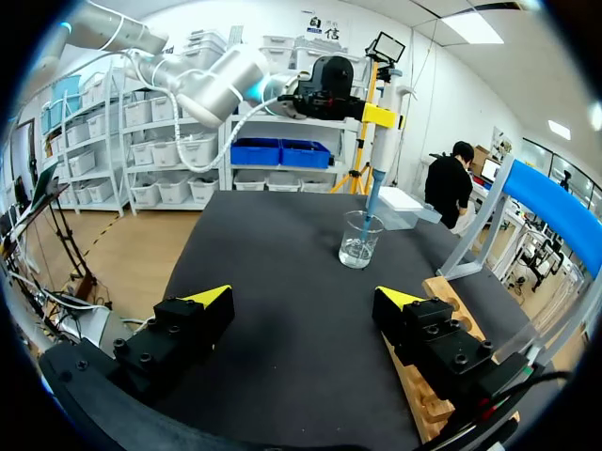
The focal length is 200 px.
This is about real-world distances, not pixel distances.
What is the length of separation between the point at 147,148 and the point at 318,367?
2143mm

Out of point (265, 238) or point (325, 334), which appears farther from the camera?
point (265, 238)

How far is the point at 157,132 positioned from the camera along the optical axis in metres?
1.652

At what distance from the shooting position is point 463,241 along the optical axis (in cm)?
27.9

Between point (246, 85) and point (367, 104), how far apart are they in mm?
229

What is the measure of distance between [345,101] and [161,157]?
5.962 ft

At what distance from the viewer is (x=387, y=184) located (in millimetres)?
2464

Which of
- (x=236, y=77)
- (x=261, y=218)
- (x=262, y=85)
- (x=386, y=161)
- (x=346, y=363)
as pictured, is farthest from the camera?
(x=261, y=218)

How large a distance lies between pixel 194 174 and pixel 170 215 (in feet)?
1.669

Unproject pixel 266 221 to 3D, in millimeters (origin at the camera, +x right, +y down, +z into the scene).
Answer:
(-85, 3, 433)

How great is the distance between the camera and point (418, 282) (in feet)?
0.998

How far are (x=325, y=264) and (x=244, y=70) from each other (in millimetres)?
373

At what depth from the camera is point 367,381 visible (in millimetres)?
159

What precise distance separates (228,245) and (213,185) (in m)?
1.544

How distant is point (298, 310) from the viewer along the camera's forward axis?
246mm

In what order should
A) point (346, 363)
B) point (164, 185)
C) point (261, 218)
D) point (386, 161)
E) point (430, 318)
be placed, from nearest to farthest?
point (430, 318) → point (346, 363) → point (386, 161) → point (261, 218) → point (164, 185)

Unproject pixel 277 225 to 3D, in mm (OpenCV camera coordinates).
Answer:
(-58, 11, 423)

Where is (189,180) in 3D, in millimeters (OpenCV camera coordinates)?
(-1149, -387, 1711)

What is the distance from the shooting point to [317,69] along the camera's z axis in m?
0.234

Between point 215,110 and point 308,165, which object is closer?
point 215,110

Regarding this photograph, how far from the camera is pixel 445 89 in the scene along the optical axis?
6.110 feet

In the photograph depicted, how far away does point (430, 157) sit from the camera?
6.331 feet

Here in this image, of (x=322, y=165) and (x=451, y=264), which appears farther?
(x=322, y=165)
